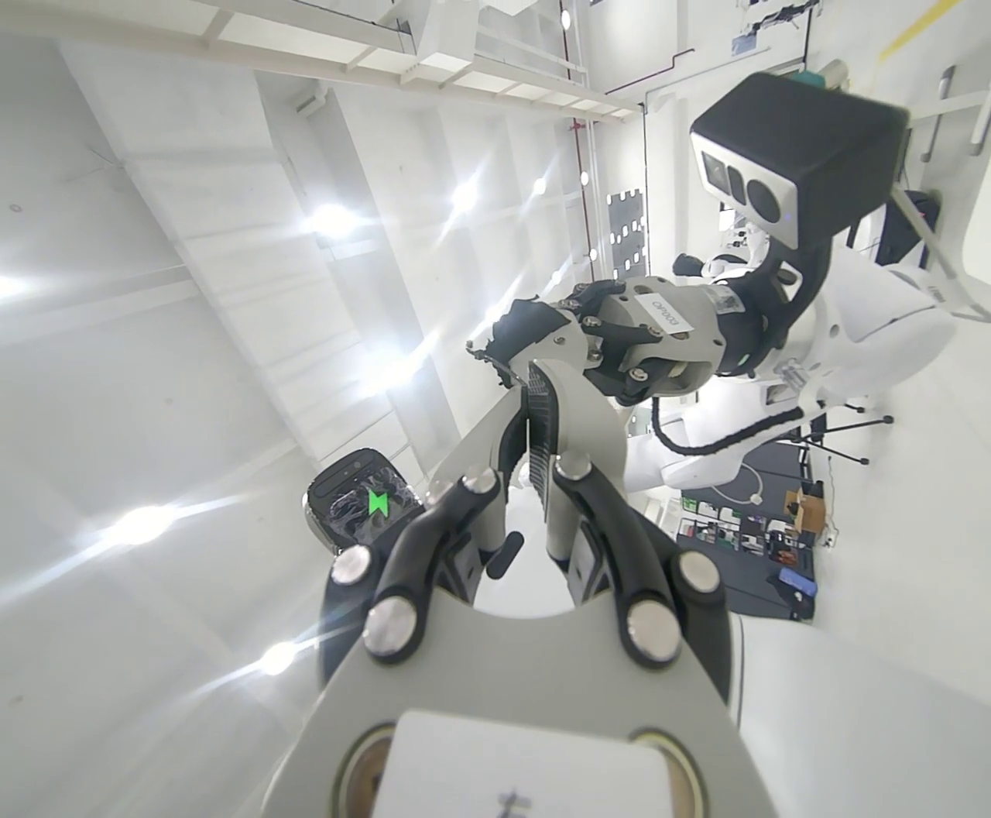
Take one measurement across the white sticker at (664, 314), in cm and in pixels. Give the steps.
Real span: about 3.2 cm
Endpoints: (643, 294), (681, 331)
Apparent span = sqrt((681 - 643)^2 + (331 - 294)^2) = 53 px
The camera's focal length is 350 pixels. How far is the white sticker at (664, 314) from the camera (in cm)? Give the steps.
Distance from the camera = focal length * real span / apparent span = 350 * 3.2 / 53 = 21.1 cm
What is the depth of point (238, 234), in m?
2.25
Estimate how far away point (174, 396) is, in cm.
229.6
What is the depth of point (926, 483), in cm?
166.6
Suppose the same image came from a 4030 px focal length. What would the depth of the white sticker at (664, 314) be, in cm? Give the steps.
Distance from the camera = focal length * real span / apparent span = 4030 * 3.2 / 53 = 243.3 cm
